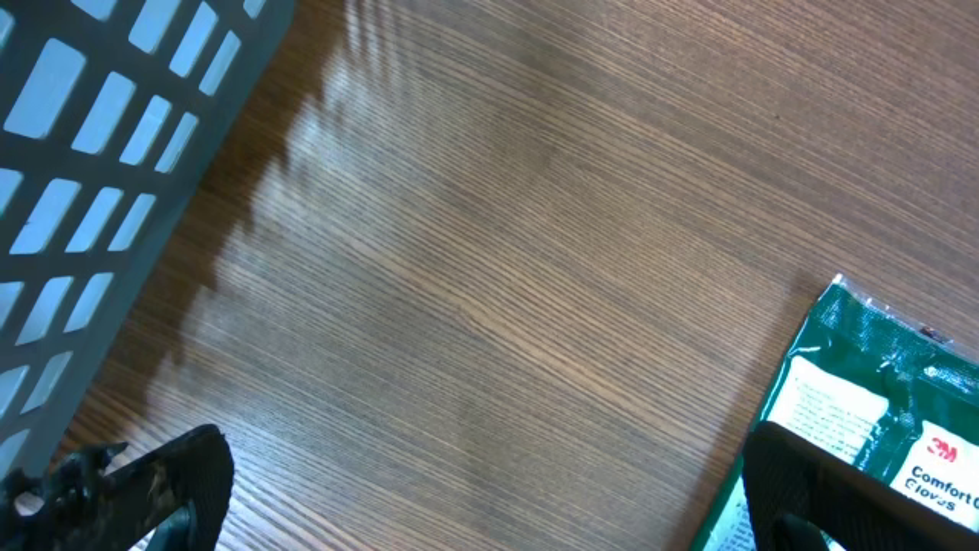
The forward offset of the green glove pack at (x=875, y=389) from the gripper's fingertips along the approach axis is 12.8 centimeters.
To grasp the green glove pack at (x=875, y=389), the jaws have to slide right.
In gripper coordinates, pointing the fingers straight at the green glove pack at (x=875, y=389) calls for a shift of 19.5 centimeters right and 8.8 centimeters down.
